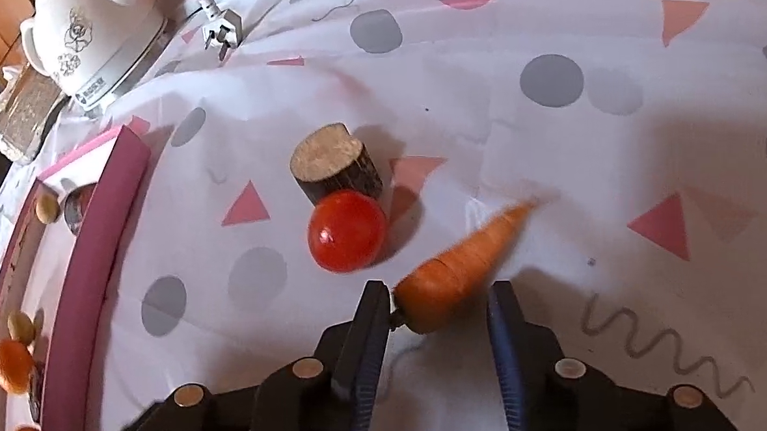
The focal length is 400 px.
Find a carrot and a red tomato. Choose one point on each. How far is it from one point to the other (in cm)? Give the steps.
Carrot: at (444, 281), depth ≈ 11.9 cm
Red tomato: at (347, 225), depth ≈ 13.4 cm
Offset across the image ≈ 3.6 cm
Depth offset = 13.4 − 11.9 = 1.5 cm
Total distance = √(offset across the image² + depth offset²) = √(3.6² + 1.5²) = 3.9 cm
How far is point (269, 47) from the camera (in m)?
0.234
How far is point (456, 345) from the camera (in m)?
0.124
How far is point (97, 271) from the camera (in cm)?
16.3
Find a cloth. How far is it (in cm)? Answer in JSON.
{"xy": [730, 108], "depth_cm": 14.7}
